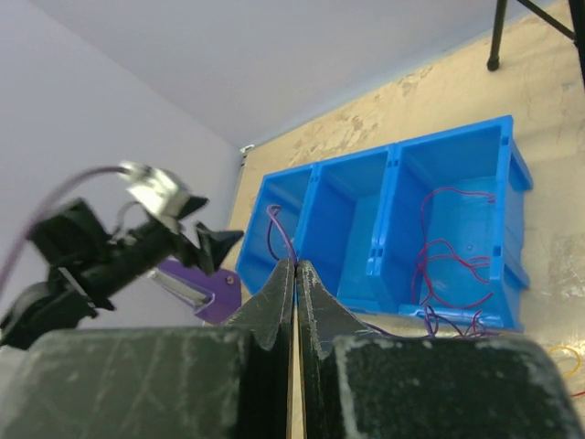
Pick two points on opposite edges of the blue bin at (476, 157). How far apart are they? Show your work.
Actual span ≈ 23.7 cm
Edges: (444, 315), (467, 126)
Span in pixels = sqrt((467 - 444)^2 + (315 - 126)^2) = 190 px
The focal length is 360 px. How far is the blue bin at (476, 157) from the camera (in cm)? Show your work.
Depth = focal length * actual span / span in pixels = 360 * 23.7 / 190 = 44.9 cm
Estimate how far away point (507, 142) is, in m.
0.415
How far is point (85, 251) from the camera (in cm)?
40.3
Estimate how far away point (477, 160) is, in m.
0.493
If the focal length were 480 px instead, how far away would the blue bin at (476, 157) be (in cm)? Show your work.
Depth = focal length * actual span / span in pixels = 480 * 23.7 / 190 = 59.9 cm
